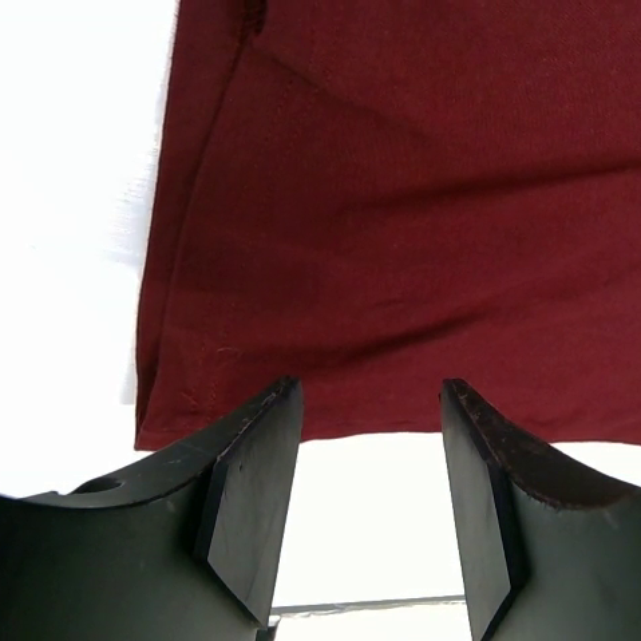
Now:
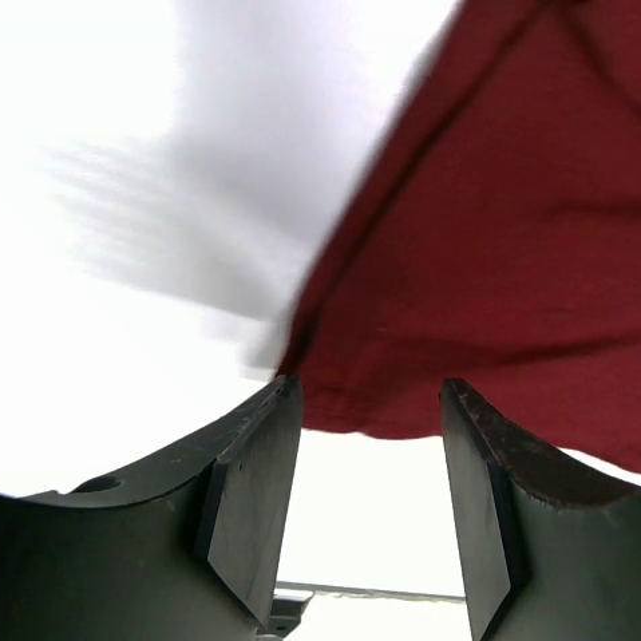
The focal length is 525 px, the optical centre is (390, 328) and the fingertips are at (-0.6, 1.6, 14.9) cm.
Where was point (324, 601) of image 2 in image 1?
[292, 622]
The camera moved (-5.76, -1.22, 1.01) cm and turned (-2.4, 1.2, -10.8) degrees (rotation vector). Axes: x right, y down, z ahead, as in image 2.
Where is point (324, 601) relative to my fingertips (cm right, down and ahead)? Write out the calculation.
Match in image 1: (292, 622)
Lens distortion: small
Corrected for the turn = (292, 622) rotated by (2.4, -1.2, 10.8) degrees = (232, 571)
Disparity in x = 232 - 324 = -92 px
Pixels from centre = 232 - 390 = -158 px
Depth = (focal length * move right - pixels from centre * move ahead) / disparity = (525 * (-5.76) - (-158) * 1.01) / (-92) = (-3024 - (-159.58)) / (-92) = -2864.42 / (-92) = 31.1 cm
Right of the camera = (x - centre x) * depth / focal length = (324 - 390) * 31.1 / 525 = -3.9 cm
Down from the camera = (y - centre y) * depth / focal length = (601 - 328) * 31.1 / 525 = 16.2 cm
Offset = (right, down, depth) - fingertips = (-3.9, 16.2, 31.1) - (-0.6, 1.6, 14.9) = (-3.3, 14.6, 16.2) cm
Would closing now pinch that exact spot? no
